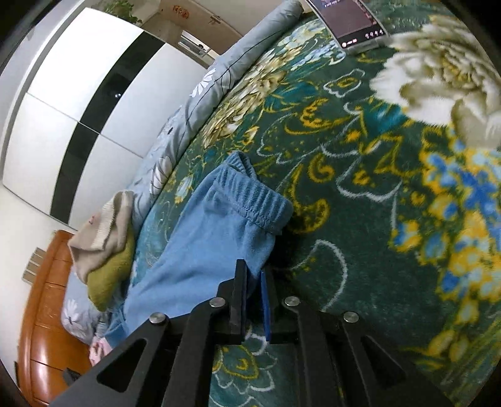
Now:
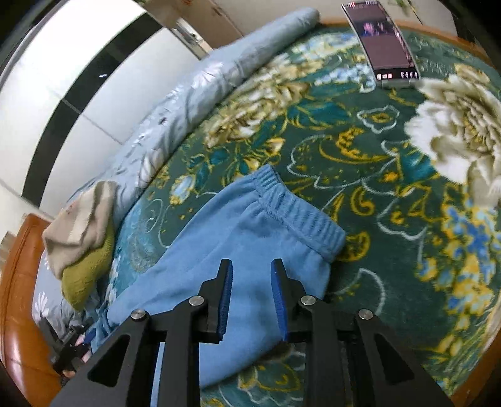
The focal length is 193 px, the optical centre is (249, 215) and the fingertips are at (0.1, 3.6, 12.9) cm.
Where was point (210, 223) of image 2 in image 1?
[195, 214]
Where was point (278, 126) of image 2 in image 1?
[256, 116]
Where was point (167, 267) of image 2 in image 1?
[165, 260]
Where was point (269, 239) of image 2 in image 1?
[226, 219]
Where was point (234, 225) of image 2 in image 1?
[203, 212]
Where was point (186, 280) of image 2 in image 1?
[174, 269]
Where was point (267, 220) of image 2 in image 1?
[220, 200]
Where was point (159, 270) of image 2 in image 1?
[160, 264]
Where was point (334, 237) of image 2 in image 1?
[272, 205]
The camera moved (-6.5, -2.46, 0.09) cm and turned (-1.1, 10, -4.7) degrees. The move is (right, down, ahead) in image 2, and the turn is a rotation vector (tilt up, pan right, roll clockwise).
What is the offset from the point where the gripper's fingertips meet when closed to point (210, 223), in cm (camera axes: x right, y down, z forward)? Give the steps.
In image 1: (195, 214)
Lens distortion: small
Without the rotation = (195, 214) rotated by (1.1, -10, 4.7) degrees = (157, 204)
Shift in x = 157 − 210 = -53 px
Pixels from centre = 157 − 249 = -92 px
Depth = (focal length × move right − pixels from centre × move ahead) ÷ shift = (193 × (-6.5) − (-92) × 0.09) ÷ (-53) = (-1254.5 − (-8.28)) ÷ (-53) = -1246.22 ÷ (-53) = 23.5 cm
Right of the camera = (x − centre x) × depth ÷ focal length = (210 − 249) × 23.5 ÷ 193 = -4.7 cm
Down from the camera = (y − centre y) × depth ÷ focal length = (223 − 215) × 23.5 ÷ 193 = 1.0 cm
From the fingertips = (right, down, depth) − fingertips = (-4.7, 1.0, 23.5) − (0.1, 3.6, 12.9) = (-4.8, -2.6, 10.6) cm
Between the fingers? no
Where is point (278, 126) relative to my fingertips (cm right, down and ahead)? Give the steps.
In image 1: (256, 116)
Lens distortion: small
Without the rotation = (256, 116) rotated by (1.1, -10, 4.7) degrees = (231, 110)
Shift in x = 231 − 278 = -47 px
Pixels from centre = 231 − 249 = -18 px
Depth = (focal length × move right − pixels from centre × move ahead) ÷ shift = (193 × (-6.5) − (-18) × 0.09) ÷ (-47) = (-1254.5 − (-1.62)) ÷ (-47) = -1252.88 ÷ (-47) = 26.7 cm
Right of the camera ≈ 4.3 cm
Down from the camera ≈ -13.5 cm
From the fingertips = (right, down, depth) − fingertips = (4.3, -13.5, 26.7) − (0.1, 3.6, 12.9) = (4.2, -17.1, 13.8) cm
Between the fingers? no
